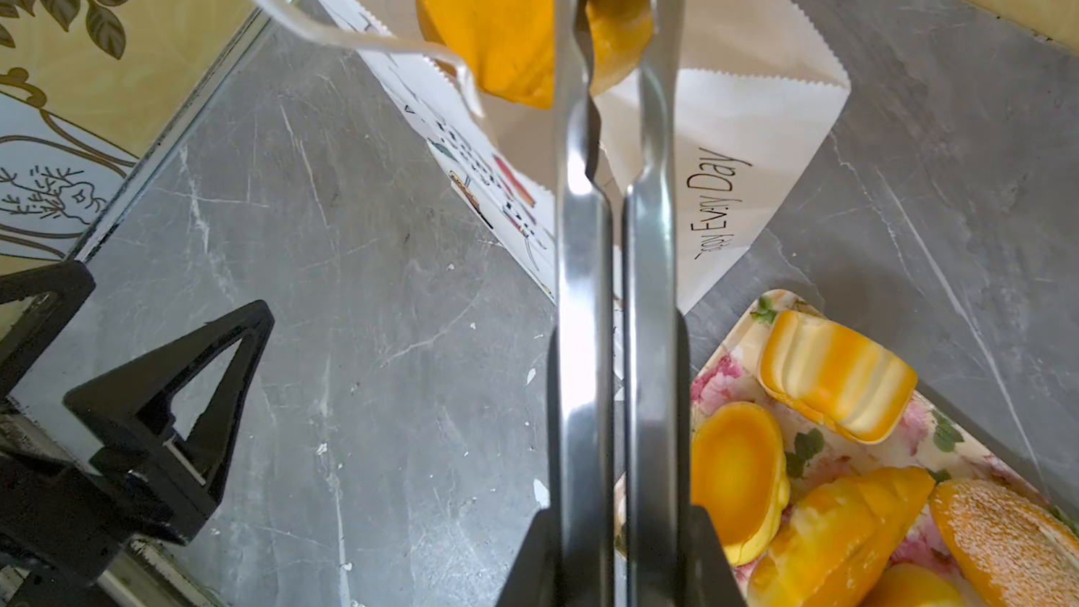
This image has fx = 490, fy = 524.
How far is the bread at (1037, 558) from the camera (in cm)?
28.3
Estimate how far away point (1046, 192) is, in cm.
38.1
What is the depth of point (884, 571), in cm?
32.2
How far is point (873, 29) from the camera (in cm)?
42.0
